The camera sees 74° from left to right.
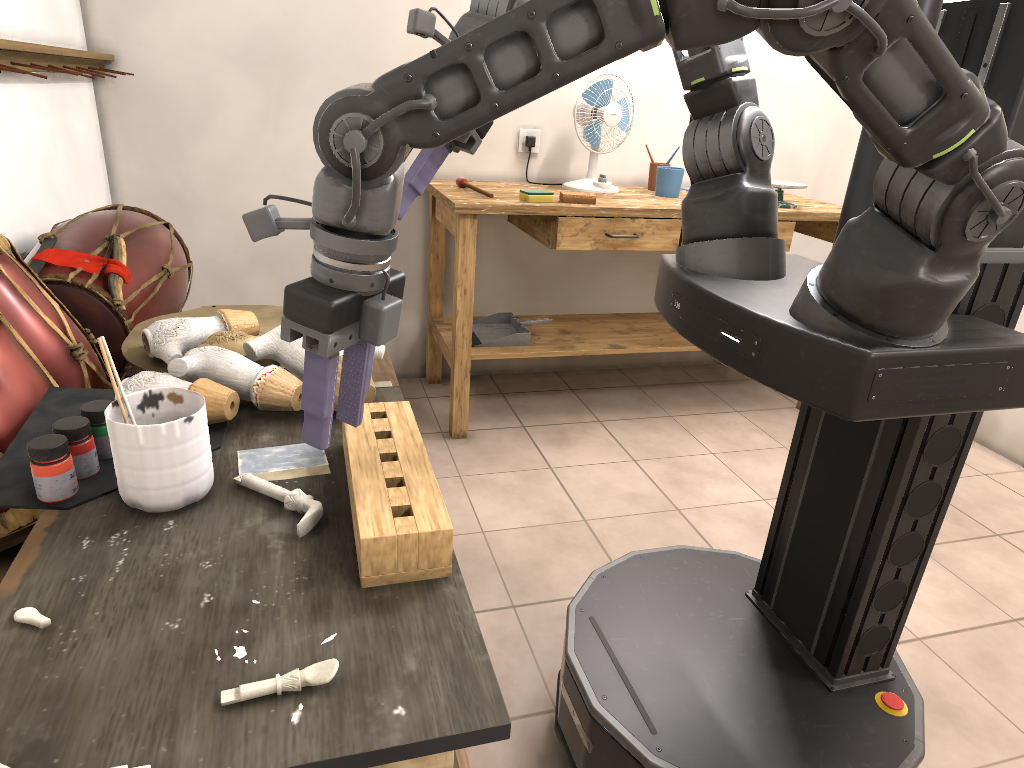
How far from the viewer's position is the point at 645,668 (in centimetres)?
111.9

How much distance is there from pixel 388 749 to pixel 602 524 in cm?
152.7

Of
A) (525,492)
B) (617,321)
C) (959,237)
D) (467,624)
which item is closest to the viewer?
(467,624)

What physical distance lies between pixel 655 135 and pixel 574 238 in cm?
83.5

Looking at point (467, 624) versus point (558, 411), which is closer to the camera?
point (467, 624)

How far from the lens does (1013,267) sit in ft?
2.804

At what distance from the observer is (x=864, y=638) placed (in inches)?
42.42

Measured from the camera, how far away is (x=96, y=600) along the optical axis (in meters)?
0.556

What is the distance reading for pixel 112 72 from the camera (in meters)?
1.967

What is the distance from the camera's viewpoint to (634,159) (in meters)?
2.711

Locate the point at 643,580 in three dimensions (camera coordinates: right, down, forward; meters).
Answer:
(0.257, 0.383, 1.325)

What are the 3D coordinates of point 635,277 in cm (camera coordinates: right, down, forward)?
(53.1, -45.8, 292.0)

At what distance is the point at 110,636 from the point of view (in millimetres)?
521

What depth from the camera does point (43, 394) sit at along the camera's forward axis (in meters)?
0.913

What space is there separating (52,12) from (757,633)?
2267 millimetres

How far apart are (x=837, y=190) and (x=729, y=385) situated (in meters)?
1.004

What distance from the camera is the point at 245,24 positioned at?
2174 mm

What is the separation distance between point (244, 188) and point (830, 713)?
2269 mm

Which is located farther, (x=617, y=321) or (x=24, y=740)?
(x=617, y=321)

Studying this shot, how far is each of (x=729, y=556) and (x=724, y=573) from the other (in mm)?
63

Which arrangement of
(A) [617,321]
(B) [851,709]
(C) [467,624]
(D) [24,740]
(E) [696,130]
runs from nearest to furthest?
(D) [24,740] < (C) [467,624] < (E) [696,130] < (B) [851,709] < (A) [617,321]

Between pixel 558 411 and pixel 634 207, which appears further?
pixel 558 411

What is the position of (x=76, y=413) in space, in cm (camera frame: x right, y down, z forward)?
(-54.2, 3.7, 84.5)
